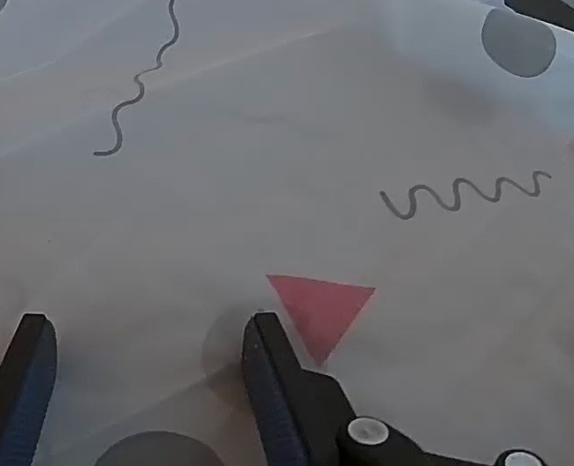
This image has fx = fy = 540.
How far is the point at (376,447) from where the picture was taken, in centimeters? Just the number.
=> 7.9
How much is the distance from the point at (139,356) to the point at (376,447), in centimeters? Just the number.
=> 6.5
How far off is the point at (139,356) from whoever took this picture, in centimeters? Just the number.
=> 12.2
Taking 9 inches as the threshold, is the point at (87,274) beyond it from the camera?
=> no
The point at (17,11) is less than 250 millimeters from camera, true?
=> yes
